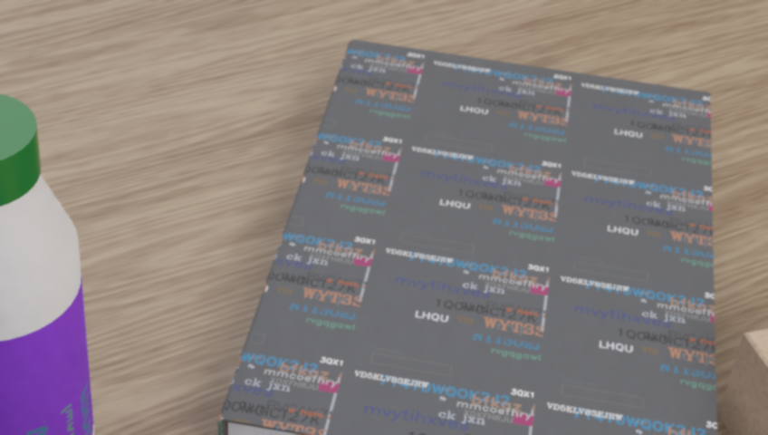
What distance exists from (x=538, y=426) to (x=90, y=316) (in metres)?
0.149

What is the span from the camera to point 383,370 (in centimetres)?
43.3

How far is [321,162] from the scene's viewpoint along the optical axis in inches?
20.04

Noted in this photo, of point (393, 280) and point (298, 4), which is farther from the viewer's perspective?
point (298, 4)

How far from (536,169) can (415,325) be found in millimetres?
94

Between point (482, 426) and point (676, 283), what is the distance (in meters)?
0.094

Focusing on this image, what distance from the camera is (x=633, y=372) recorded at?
0.439 meters

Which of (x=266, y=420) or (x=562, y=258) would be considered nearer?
(x=266, y=420)

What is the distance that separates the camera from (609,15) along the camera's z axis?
0.633m

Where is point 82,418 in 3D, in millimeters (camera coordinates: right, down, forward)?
(-81, 54, 395)

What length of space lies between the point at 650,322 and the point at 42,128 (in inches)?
9.30

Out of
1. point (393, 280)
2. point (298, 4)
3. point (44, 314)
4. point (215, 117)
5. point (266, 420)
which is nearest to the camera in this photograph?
point (44, 314)

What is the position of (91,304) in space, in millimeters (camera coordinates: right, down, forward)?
(-94, 28, 470)

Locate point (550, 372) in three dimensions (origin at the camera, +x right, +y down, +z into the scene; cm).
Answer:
(5.0, 4.6, 43.7)

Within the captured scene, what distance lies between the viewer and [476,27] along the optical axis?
0.618 m

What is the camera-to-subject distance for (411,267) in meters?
0.469

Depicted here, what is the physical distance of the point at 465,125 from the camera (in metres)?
0.532

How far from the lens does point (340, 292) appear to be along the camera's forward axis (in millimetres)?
458

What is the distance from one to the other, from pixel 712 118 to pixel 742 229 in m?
0.069

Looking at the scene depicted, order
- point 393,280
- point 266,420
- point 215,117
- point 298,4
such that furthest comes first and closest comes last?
1. point 298,4
2. point 215,117
3. point 393,280
4. point 266,420

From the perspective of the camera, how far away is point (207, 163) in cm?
53.2

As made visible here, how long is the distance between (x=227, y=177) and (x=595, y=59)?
0.172 m

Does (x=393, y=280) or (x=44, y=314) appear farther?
(x=393, y=280)
